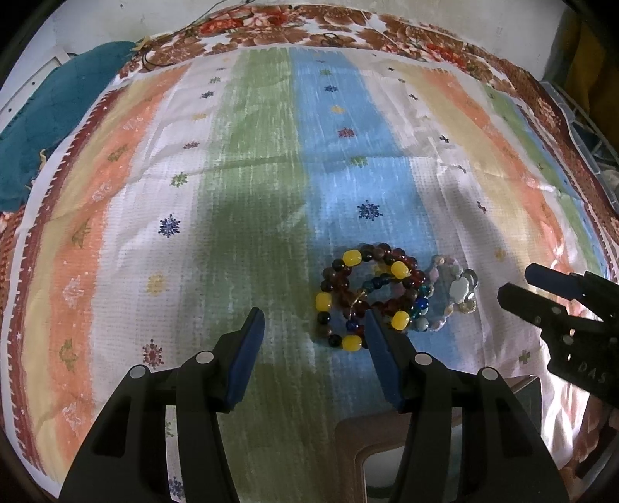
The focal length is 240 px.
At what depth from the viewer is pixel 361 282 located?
183mm

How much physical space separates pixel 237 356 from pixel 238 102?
0.33 meters

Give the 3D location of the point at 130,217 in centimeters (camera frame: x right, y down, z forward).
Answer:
(-18.7, -3.9, 18.9)

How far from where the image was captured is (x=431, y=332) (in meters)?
0.17

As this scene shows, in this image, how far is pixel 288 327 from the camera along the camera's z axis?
0.540ft

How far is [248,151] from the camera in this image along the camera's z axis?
0.765 ft

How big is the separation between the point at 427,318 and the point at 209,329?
0.17m

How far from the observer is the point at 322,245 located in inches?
7.73

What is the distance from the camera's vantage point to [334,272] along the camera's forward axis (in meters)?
0.17

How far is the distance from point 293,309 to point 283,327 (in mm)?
16

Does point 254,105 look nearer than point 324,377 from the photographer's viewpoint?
No

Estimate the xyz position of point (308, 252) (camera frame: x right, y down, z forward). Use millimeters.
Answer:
(-4, -3, 193)

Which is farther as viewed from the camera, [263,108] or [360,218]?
[263,108]

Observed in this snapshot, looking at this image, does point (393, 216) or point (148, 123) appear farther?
point (148, 123)

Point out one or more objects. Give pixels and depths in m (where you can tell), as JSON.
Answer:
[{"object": "jewelry box", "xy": [387, 456]}, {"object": "paler shell bracelet", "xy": [450, 293]}, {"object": "beaded bracelets", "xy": [367, 293]}, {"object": "teal cloth", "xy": [46, 115]}, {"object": "striped bedspread", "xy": [251, 162], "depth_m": 0.227}]

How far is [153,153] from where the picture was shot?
22.7 centimetres

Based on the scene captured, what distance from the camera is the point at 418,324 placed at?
171 mm

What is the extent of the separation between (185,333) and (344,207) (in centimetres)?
17.0
